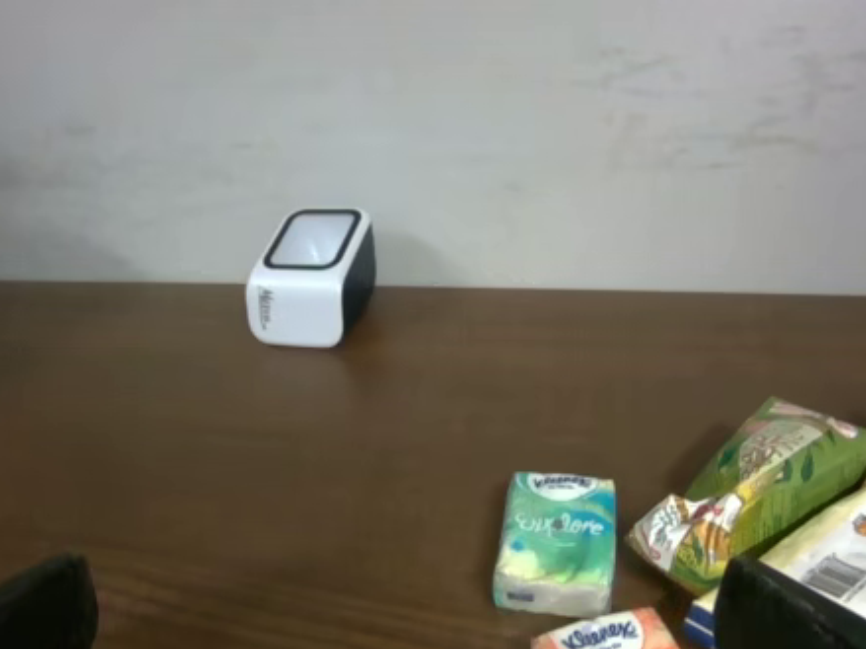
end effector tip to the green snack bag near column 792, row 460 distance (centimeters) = 26.4
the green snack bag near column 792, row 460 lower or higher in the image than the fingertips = higher
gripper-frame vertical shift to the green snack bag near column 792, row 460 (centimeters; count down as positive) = 9.4
